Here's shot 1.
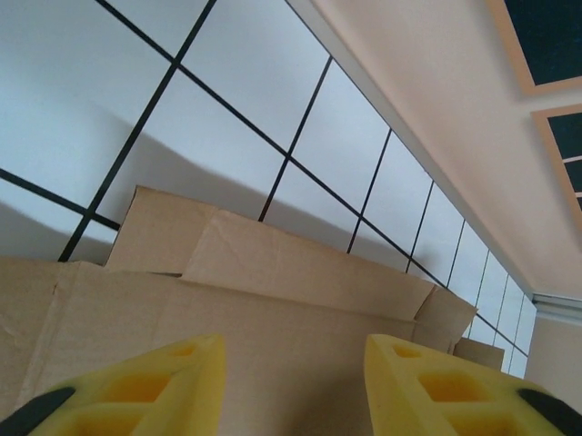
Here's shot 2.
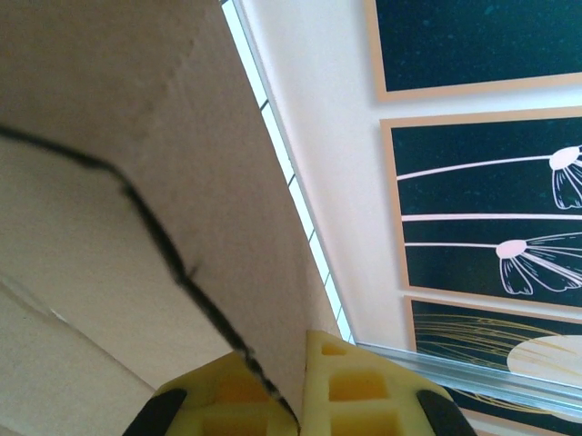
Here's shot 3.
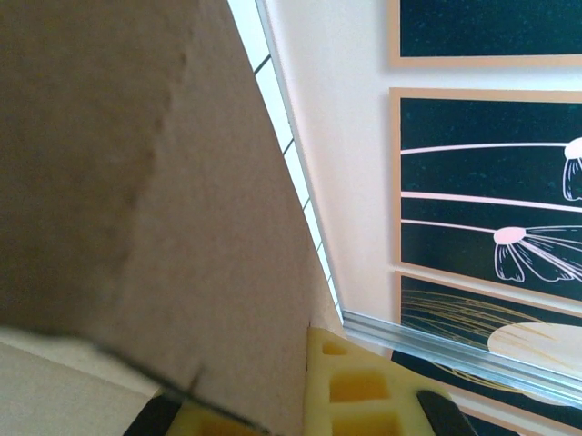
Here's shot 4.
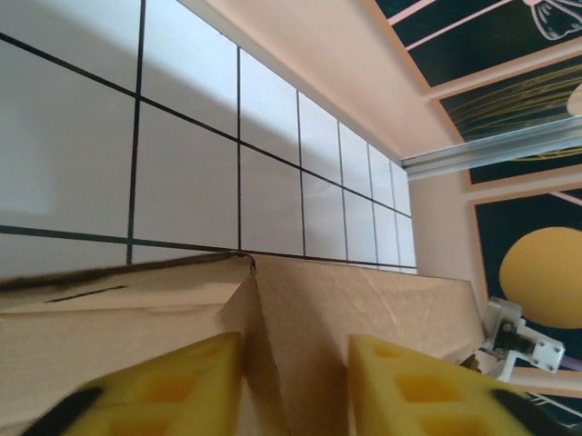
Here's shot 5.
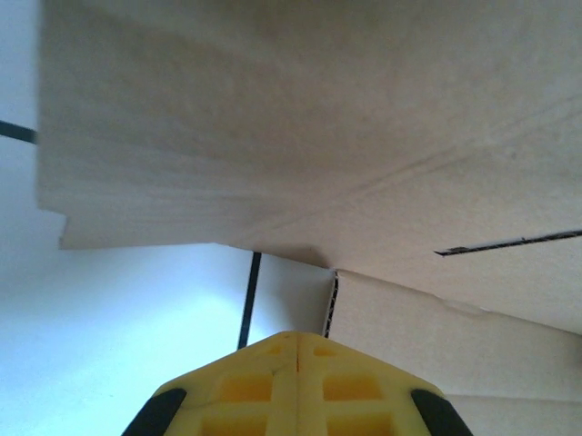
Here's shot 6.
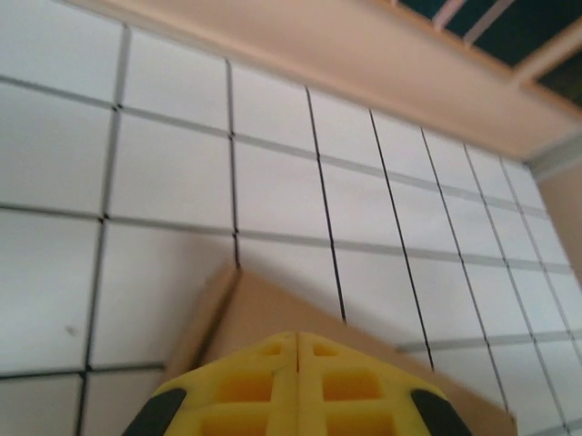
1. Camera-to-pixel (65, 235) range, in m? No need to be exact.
0.24 m
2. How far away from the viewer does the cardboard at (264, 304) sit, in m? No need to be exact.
0.27 m
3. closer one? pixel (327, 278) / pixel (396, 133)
pixel (327, 278)
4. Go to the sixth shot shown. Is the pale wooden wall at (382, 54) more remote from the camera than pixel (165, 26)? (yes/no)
yes
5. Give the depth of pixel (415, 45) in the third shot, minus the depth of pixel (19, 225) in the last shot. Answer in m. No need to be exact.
0.09 m
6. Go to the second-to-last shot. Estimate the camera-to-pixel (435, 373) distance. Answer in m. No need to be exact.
0.19 m
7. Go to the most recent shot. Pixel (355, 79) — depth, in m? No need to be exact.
0.47 m
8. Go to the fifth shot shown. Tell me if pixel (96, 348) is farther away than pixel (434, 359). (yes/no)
no
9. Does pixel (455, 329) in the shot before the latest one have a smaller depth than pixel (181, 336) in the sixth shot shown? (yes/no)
yes
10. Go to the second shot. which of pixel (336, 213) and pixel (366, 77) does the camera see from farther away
pixel (336, 213)
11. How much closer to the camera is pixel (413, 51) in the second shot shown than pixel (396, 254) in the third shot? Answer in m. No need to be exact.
0.25 m
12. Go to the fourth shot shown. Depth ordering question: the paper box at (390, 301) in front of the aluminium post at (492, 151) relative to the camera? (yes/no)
yes
